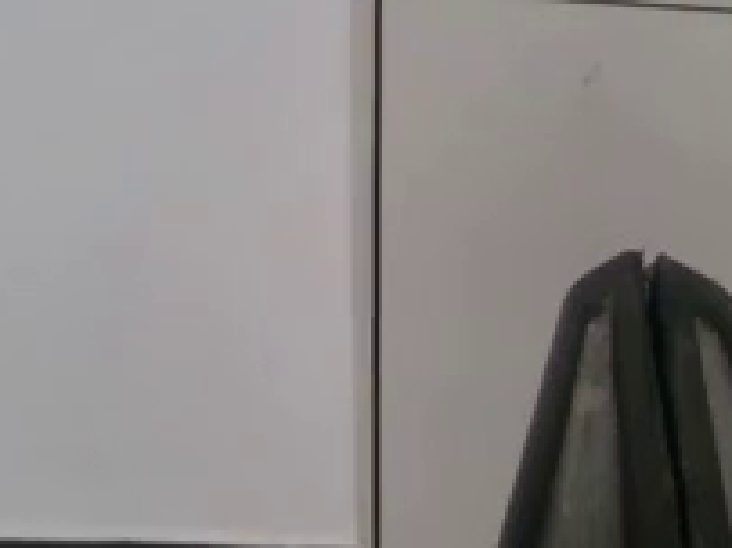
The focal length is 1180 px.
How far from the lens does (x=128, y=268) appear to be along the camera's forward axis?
3.052 feet

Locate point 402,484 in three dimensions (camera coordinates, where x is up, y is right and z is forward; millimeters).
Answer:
(-114, 20, 636)

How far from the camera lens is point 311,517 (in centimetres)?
110.0

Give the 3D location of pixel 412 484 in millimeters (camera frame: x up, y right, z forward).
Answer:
(-114, 26, 636)

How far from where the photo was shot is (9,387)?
101.5cm

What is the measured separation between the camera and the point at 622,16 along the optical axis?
465 mm

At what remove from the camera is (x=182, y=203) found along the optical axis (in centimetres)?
88.9

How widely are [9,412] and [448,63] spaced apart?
67.5 centimetres

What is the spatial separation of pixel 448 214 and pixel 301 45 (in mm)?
315

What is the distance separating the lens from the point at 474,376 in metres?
0.585

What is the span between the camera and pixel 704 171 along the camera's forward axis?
50.9cm

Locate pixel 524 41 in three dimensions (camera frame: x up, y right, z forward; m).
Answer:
(0.092, 0.064, 0.473)

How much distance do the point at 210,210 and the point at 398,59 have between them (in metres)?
0.432

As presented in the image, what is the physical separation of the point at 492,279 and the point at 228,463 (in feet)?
1.859

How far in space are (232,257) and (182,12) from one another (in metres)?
0.197

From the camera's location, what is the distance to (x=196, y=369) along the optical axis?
992 millimetres

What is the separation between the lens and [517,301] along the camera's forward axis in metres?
0.555

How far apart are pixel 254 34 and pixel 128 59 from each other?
8.7cm
